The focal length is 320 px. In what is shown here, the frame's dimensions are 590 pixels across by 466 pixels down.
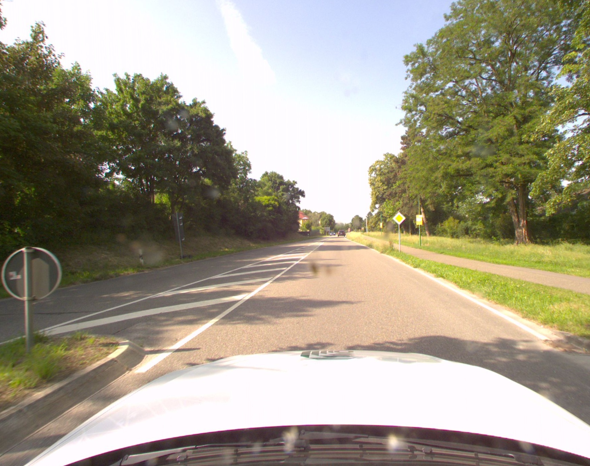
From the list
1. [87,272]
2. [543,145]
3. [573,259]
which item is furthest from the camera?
[543,145]

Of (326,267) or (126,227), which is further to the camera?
(126,227)

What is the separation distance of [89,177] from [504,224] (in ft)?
105

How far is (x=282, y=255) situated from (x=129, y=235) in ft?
34.7

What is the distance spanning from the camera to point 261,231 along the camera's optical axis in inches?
1811

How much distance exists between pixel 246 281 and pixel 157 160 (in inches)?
865

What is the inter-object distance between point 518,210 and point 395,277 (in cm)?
1846

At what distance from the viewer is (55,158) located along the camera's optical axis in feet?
44.7

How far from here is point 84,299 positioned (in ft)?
28.4

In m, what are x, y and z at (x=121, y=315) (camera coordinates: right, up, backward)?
(-3.22, -1.52, -6.41)

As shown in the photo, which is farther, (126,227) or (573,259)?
(126,227)

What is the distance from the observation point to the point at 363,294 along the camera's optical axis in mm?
7752

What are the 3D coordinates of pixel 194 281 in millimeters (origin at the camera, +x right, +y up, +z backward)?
(-3257, -1568, -10997)

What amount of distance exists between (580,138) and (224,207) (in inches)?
1366

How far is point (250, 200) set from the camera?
41.2 metres

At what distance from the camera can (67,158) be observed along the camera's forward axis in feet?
48.5

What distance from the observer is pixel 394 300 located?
7.02 meters

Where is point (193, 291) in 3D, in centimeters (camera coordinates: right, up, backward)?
(-268, -154, -898)

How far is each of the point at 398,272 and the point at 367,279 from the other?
205 cm

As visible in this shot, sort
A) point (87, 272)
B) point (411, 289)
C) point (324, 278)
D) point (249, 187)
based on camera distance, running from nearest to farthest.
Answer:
1. point (411, 289)
2. point (324, 278)
3. point (87, 272)
4. point (249, 187)

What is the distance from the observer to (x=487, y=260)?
14598 mm

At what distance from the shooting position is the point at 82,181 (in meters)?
15.6

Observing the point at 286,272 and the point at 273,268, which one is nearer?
the point at 286,272
